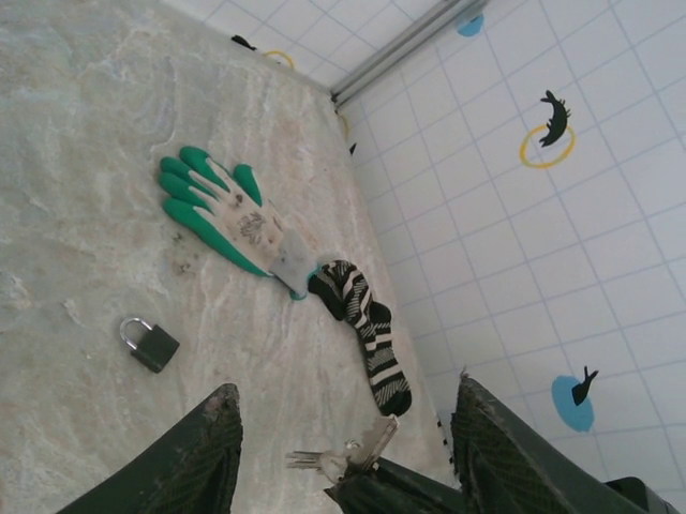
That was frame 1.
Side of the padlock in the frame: left.
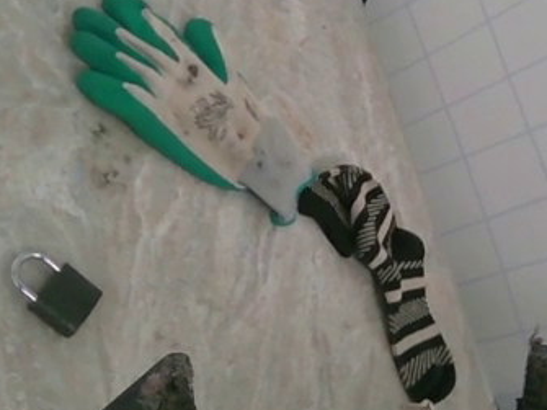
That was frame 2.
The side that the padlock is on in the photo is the left.
